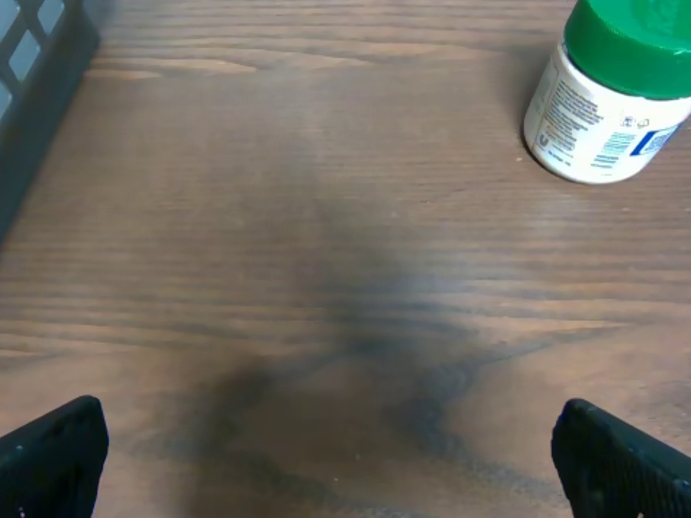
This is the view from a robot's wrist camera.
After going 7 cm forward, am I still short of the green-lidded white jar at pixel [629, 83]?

Yep

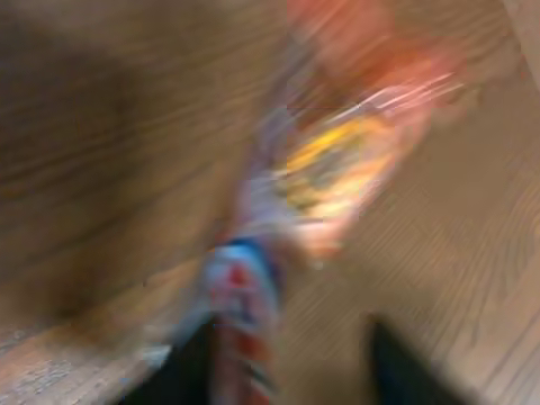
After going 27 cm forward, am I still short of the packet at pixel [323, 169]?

Nope

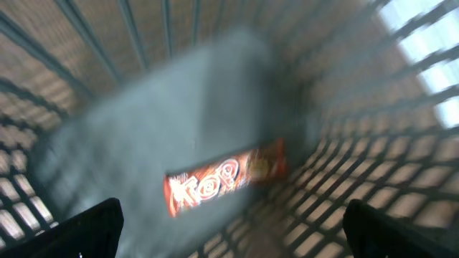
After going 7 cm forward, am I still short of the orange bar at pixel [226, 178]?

Yep

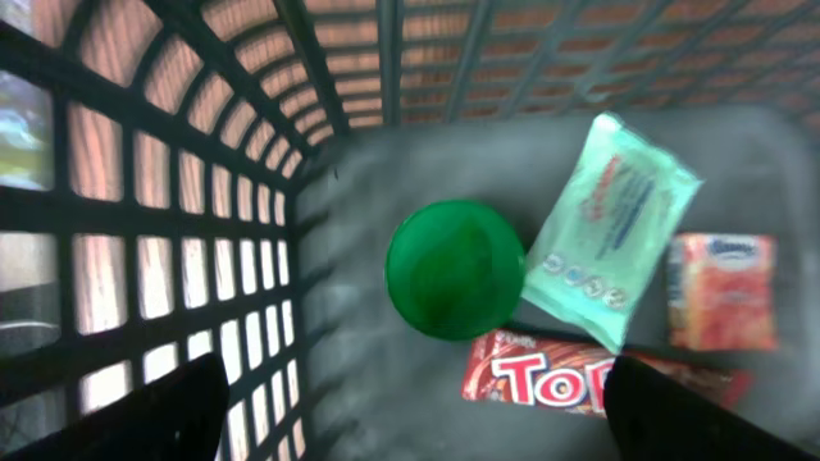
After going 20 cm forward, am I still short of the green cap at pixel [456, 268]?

Nope

